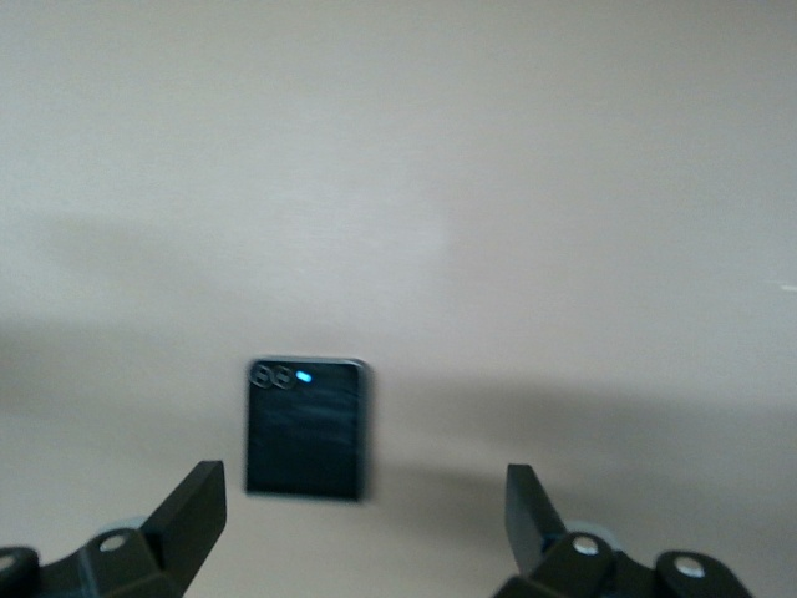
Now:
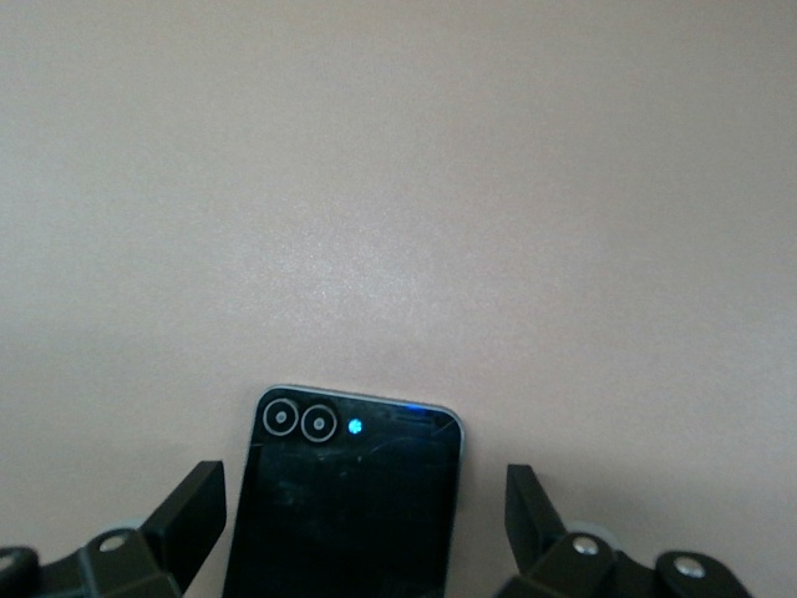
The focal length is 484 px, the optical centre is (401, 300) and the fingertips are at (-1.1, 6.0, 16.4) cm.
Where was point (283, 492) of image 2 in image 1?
[271, 431]
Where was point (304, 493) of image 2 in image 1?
[286, 431]
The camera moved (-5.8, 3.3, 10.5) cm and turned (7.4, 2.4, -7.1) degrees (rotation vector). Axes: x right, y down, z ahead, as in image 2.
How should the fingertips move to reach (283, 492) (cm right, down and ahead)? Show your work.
Match in image 1: (271, 431)
Lens distortion: small
With the camera's turn undone = (271, 431) rotated by (-7.4, -2.4, 7.1) degrees = (223, 483)
Parallax in x = 223 - 283 = -60 px
Pixels from centre = 223 - 401 = -178 px
Depth = (focal length * move right - pixels from centre * move ahead) / parallax = (484 * (-5.8) - (-178) * 10.5) / (-60) = (-2807.2 - (-1869)) / (-60) = -938.2 / (-60) = 15.6 cm
Right of the camera = (x - centre x) * depth / focal length = (283 - 401) * 15.6 / 484 = -3.8 cm
Down from the camera = (y - centre y) * depth / focal length = (492 - 300) * 15.6 / 484 = 6.2 cm
Offset = (right, down, depth) - fingertips = (-3.8, 6.2, 15.6) - (-1.1, 6.0, 16.4) = (-2.7, 0.2, -0.8) cm
Would the fingertips close on that exact spot? maybe
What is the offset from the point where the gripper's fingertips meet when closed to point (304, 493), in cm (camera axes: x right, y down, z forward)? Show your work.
Match in image 1: (286, 431)
Lens distortion: small
With the camera's turn undone = (286, 431) rotated by (-7.4, -2.4, 7.1) degrees = (239, 485)
Parallax in x = 239 - 304 = -65 px
Pixels from centre = 239 - 401 = -162 px
Depth = (focal length * move right - pixels from centre * move ahead) / parallax = (484 * (-5.8) - (-162) * 10.5) / (-65) = (-2807.2 - (-1701)) / (-65) = -1106.2 / (-65) = 17.0 cm
Right of the camera = (x - centre x) * depth / focal length = (304 - 401) * 17.0 / 484 = -3.4 cm
Down from the camera = (y - centre y) * depth / focal length = (493 - 300) * 17.0 / 484 = 6.8 cm
Offset = (right, down, depth) - fingertips = (-3.4, 6.8, 17.0) - (-1.1, 6.0, 16.4) = (-2.3, 0.8, 0.6) cm
Would the fingertips close on that exact spot? maybe
